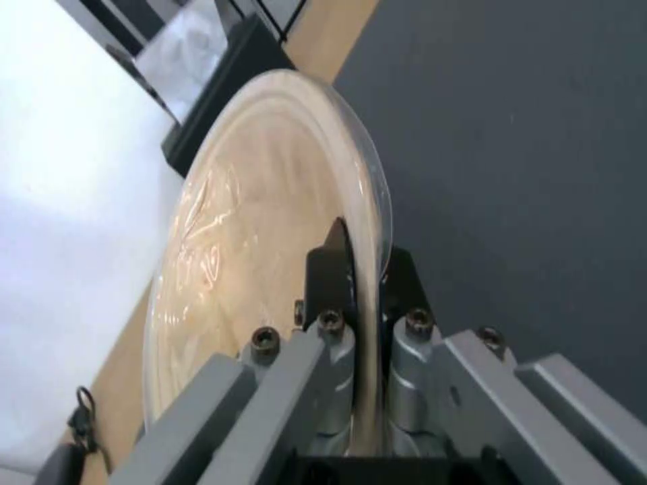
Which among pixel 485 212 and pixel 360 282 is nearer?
pixel 360 282

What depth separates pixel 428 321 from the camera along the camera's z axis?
3.87 inches

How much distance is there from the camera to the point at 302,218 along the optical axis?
0.574ft

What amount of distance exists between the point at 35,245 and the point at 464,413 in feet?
2.160

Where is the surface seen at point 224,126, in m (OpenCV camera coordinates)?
(-0.060, -0.054, 0.201)

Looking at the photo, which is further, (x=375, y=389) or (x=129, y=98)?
(x=129, y=98)

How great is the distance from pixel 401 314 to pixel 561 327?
98mm

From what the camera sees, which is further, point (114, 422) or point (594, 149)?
point (114, 422)

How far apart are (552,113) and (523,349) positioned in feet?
0.370

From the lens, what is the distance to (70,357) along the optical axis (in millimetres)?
574

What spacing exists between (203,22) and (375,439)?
18.62 inches

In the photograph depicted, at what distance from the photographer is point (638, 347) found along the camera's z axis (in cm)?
13.0

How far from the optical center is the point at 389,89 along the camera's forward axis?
318mm

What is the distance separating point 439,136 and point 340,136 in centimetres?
14.2

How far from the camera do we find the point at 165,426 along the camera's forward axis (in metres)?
0.069

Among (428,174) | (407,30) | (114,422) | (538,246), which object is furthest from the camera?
(114,422)

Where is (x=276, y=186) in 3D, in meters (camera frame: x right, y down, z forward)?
(-0.026, -0.024, 0.185)

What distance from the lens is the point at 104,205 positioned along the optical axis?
54.7 cm

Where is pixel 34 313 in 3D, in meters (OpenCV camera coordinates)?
(-0.477, 0.087, 0.533)

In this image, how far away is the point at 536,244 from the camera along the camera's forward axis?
0.172 m

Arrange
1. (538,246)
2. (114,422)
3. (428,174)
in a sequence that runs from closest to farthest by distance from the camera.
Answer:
1. (538,246)
2. (428,174)
3. (114,422)

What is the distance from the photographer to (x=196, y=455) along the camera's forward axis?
6.7 cm
